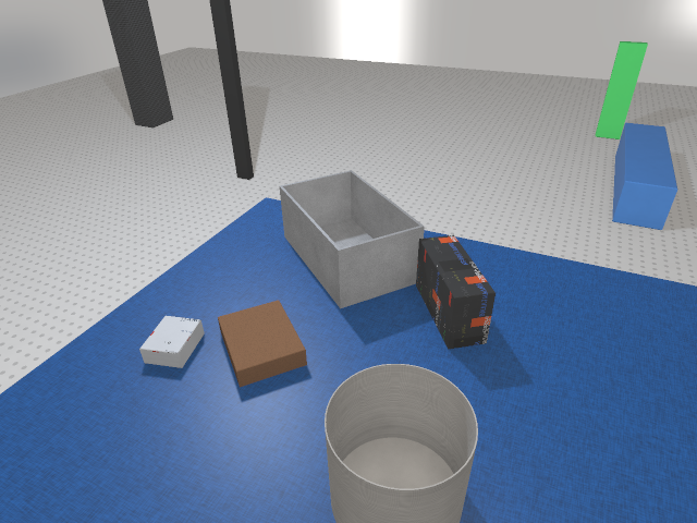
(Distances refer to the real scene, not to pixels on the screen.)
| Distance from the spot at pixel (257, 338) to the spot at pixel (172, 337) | 12.0 centimetres |
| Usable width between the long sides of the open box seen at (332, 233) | 14.0 centimetres |
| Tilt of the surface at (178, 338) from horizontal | 0 deg |
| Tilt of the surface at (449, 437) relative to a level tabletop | 90 deg |
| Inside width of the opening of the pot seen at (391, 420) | 13.5 centimetres |
